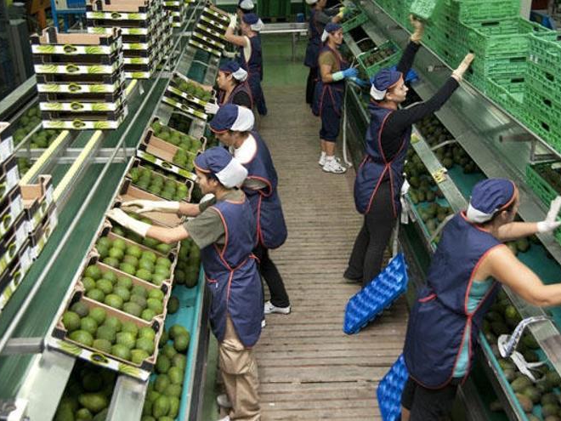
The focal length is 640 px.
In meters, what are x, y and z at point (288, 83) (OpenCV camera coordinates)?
(0.16, -2.47, 12.44)

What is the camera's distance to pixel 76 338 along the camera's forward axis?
117 inches

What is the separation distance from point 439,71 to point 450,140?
0.87 meters

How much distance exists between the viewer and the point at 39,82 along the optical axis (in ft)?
13.7

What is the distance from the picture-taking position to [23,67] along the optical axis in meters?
9.33

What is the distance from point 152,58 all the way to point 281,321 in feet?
8.35

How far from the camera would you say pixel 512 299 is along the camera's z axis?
12.1 feet

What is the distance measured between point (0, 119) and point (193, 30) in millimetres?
3920

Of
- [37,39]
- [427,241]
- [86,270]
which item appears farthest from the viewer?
[427,241]

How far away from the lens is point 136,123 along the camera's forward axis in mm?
5717

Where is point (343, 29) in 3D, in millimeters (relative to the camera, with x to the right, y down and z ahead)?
(1006, -2875, 10124)

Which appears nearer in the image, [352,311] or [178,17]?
[352,311]

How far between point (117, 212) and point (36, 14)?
8978 millimetres

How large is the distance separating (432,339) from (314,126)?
701cm

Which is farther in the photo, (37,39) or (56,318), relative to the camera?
(37,39)

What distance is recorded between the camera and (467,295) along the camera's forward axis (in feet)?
10.6

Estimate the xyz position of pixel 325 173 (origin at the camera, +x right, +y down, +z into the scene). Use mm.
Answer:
(603, -495, 8445)

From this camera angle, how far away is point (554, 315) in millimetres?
3640

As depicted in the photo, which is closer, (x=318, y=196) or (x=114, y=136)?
(x=114, y=136)

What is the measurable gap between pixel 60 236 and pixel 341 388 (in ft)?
7.51

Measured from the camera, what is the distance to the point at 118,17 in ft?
16.8

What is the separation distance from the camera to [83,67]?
411cm

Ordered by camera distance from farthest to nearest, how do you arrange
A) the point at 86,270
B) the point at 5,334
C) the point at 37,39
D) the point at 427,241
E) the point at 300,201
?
the point at 300,201, the point at 427,241, the point at 37,39, the point at 86,270, the point at 5,334
